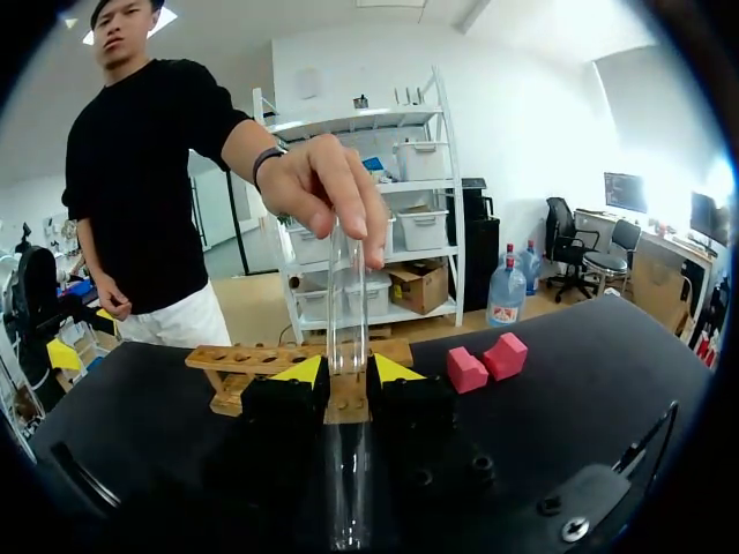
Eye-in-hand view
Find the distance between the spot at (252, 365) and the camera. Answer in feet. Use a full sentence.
The depth of the spot at (252, 365) is 0.7 ft.
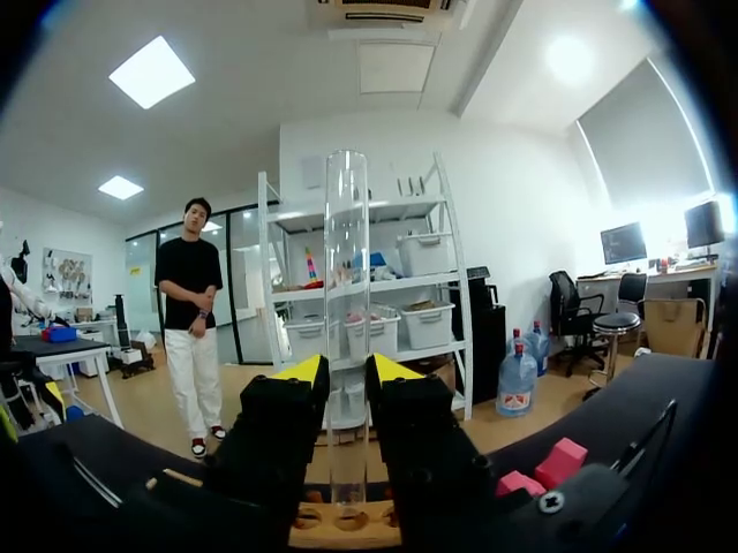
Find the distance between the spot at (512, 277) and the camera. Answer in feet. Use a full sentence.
The depth of the spot at (512, 277) is 5.8 ft.
